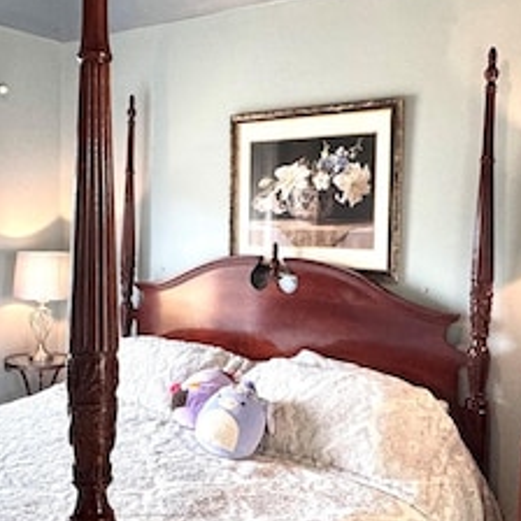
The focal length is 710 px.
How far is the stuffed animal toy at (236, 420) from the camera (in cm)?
250.4
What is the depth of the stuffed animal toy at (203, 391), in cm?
283.0
